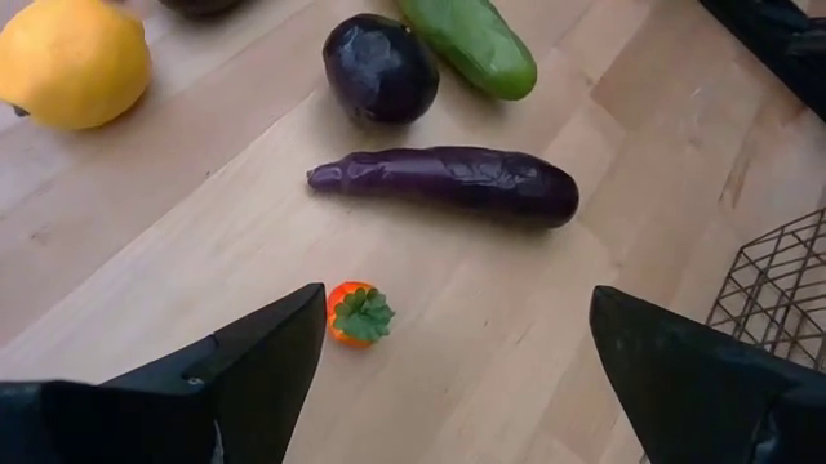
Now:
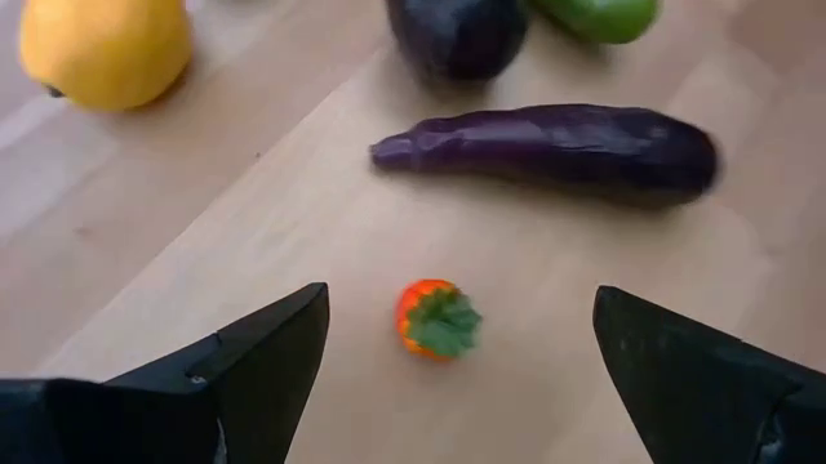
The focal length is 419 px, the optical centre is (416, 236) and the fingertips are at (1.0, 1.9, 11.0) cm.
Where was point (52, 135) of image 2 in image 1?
[6, 148]
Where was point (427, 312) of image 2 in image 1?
[351, 308]
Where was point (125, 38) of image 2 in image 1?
[97, 70]
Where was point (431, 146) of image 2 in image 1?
[358, 175]
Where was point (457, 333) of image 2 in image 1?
[374, 324]
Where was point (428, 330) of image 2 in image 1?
[351, 322]
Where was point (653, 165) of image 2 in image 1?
[528, 197]
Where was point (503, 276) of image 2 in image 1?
[413, 280]
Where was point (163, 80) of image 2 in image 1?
[123, 105]
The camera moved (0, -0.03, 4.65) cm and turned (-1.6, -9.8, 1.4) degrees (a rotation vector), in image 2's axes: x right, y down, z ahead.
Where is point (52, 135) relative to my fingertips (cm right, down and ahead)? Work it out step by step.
Match in image 1: (6, 148)
Lens distortion: small
Without the rotation = (6, 148) rotated by (1.6, 9.8, -1.4) degrees = (124, 156)
Disparity in x = 124 - 52 = 72 px
Pixels from centre = 124 - 416 = -292 px
Depth = (focal length * move right - pixels from centre * move ahead) / disparity = (419 * 0 - (-292) * 4.65) / 72 = (0 - (-1357.8)) / 72 = 1357.8 / 72 = 18.9 cm
Right of the camera: about -16.7 cm
Down from the camera: about -4.6 cm
From the fingertips = (right, down, depth) - fingertips = (-16.7, -4.6, 18.9) - (1.0, 1.9, 11.0) = (-17.7, -6.5, 7.9) cm
Is that point where the fingertips would close? no
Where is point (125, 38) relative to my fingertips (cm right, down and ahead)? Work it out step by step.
Match in image 1: (97, 70)
Lens distortion: small
Without the rotation = (97, 70) rotated by (1.6, 9.8, -1.4) degrees = (192, 81)
Disparity in x = 192 - 125 = 67 px
Pixels from centre = 192 - 416 = -224 px
Depth = (focal length * move right - pixels from centre * move ahead) / disparity = (419 * 0 - (-224) * 4.65) / 67 = (0 - (-1041.6)) / 67 = 1041.6 / 67 = 15.5 cm
Right of the camera: about -10.9 cm
Down from the camera: about -7.5 cm
From the fingertips = (right, down, depth) - fingertips = (-10.9, -7.5, 15.5) - (1.0, 1.9, 11.0) = (-11.9, -9.4, 4.5) cm
Is that point where the fingertips would close? no
